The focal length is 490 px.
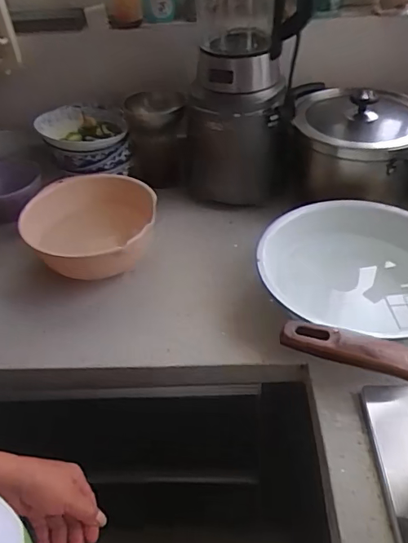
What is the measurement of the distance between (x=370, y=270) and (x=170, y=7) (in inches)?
24.07

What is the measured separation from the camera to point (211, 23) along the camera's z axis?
2.905 feet

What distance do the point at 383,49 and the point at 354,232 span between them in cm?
44.6

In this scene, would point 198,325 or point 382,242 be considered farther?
point 382,242

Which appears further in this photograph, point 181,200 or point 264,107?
point 181,200

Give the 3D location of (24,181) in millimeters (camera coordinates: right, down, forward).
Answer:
(-337, -169, 900)

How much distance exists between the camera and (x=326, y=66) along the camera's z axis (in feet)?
3.449

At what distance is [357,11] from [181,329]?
68.7cm

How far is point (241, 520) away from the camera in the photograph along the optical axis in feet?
3.573

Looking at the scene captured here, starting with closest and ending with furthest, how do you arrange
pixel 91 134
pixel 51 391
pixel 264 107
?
1. pixel 51 391
2. pixel 264 107
3. pixel 91 134

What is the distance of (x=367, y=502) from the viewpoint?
0.540 m

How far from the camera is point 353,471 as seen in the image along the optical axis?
0.564 metres

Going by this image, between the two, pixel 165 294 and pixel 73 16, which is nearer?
pixel 165 294

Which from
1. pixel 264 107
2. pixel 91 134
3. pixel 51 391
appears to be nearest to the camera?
pixel 51 391

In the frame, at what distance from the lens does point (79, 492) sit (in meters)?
0.534

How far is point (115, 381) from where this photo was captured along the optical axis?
71.2 cm

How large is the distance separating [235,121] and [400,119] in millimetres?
318

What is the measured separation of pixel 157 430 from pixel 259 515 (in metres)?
0.358

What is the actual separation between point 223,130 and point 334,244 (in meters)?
0.274

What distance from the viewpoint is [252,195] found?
889 millimetres

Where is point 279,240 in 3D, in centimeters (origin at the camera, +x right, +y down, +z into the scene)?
(12.9, -5.4, 83.5)

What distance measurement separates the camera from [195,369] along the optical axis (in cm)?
69.3

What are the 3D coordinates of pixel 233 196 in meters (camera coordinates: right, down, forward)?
(0.055, -0.140, 0.900)
